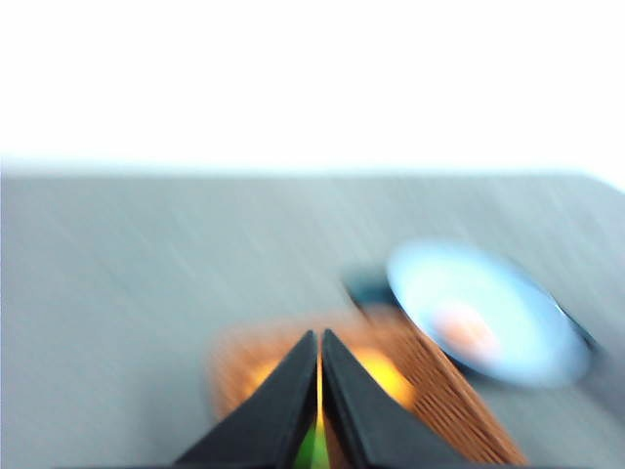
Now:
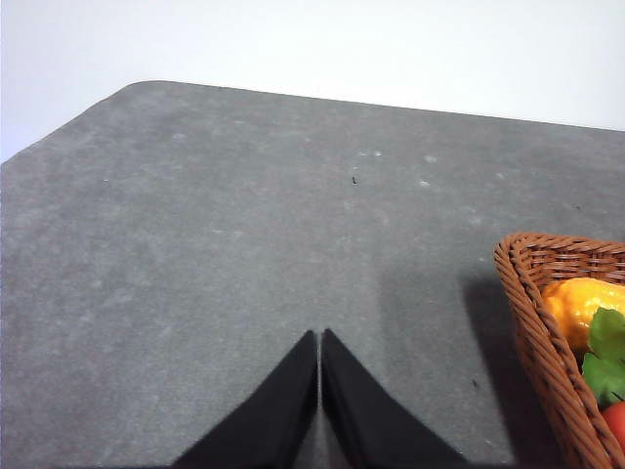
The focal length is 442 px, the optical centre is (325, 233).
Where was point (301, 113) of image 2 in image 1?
[53, 188]
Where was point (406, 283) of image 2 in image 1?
[157, 386]
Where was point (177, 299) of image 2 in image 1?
out of view
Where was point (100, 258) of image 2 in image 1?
out of view
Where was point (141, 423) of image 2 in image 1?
out of view
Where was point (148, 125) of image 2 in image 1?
out of view
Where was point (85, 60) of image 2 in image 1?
out of view
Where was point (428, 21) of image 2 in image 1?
[174, 88]
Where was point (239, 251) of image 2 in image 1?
out of view
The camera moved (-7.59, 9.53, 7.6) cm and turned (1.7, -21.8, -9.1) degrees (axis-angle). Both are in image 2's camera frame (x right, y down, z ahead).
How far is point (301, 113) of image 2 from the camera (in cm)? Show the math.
In image 1: (53, 188)
Lens distortion: small
Without the rotation = (53, 188) rotated by (-1.7, 21.8, 9.1) degrees = (256, 182)
Shift in y = 182 - 113 = 69 px
Pixels from centre = 182 - 233 = -51 px
Depth = (focal length * move down - pixels from centre * move ahead) / shift = (442 * 9.53 - (-51) * 7.6) / 69 = (4212.26 - (-387.6)) / 69 = 4599.86 / 69 = 66.7 cm
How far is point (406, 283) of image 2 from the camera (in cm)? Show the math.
In image 1: (157, 386)
Lens distortion: small
Without the rotation = (157, 386) rotated by (-1.7, 21.8, 9.1) degrees = (310, 375)
Shift in x = 310 - 406 = -96 px
Pixels from centre = 310 - 325 = -15 px
Depth = (focal length * move right - pixels from centre * move ahead) / shift = (442 * (-7.59) - (-15) * 7.6) / (-96) = (-3354.78 - (-114)) / (-96) = -3240.78 / (-96) = 33.8 cm
